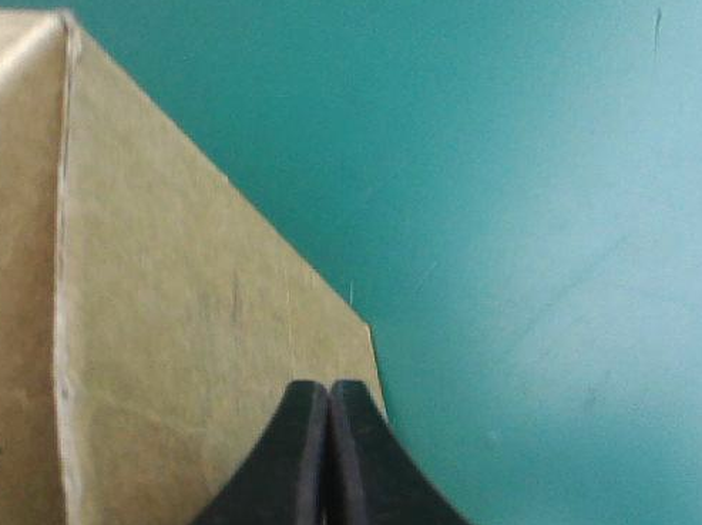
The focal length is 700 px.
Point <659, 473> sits 0.236 m from the camera.
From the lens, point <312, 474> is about 0.089 m away.
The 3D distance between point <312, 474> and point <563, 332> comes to 0.184 m.
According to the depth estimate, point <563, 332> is 0.255 m from the camera.
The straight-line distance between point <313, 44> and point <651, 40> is 0.139 m.
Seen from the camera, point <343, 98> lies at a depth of 0.307 m.
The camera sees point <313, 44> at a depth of 0.318 m.
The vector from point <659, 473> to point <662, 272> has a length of 0.066 m.
